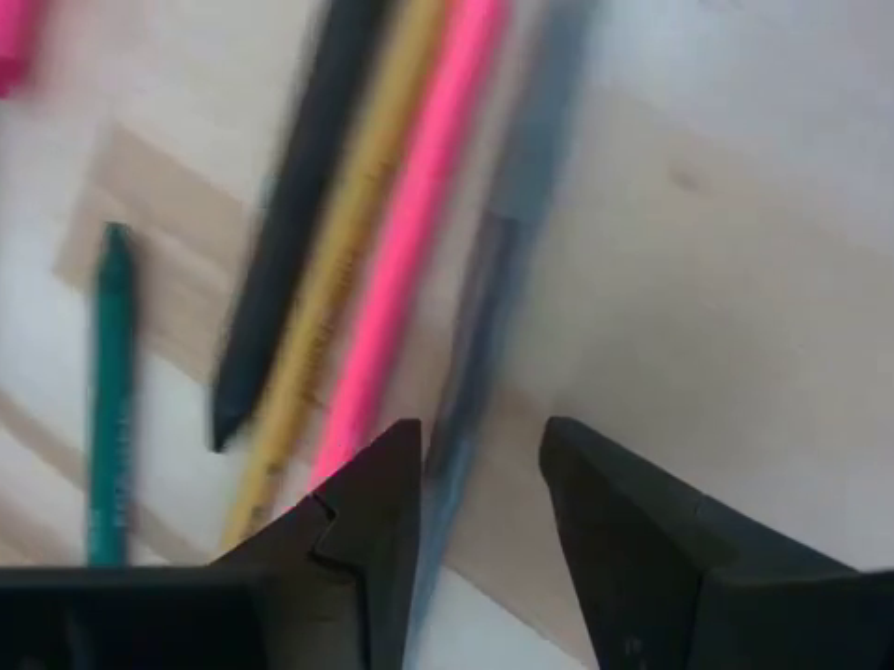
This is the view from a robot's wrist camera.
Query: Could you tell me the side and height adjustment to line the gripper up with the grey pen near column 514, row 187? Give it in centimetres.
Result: Shift 0.3 cm to the right and 4.4 cm up.
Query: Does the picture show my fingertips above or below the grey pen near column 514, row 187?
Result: The fingertips appear below the grey pen near column 514, row 187 in the picture.
